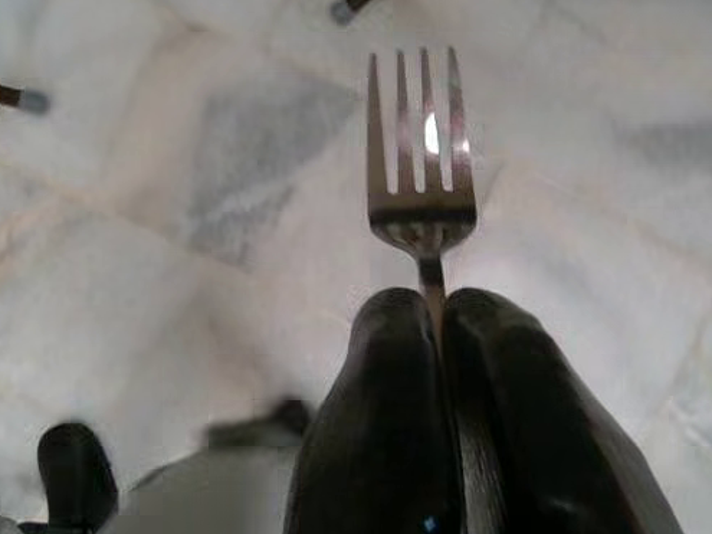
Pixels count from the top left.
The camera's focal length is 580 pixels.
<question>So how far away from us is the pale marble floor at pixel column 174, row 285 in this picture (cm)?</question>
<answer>It's about 66.0 centimeters away.</answer>
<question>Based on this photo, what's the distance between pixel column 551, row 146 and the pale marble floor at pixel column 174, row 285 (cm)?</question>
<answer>Somewhere around 46.7 centimeters.</answer>
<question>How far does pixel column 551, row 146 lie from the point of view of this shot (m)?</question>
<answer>The depth is 0.676 meters.</answer>
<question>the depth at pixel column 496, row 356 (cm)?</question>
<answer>The depth is 6.9 centimeters.</answer>
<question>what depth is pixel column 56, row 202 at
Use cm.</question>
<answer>Estimated at 67.6 centimeters.</answer>
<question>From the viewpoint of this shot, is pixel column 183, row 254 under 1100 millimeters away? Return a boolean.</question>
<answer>true</answer>
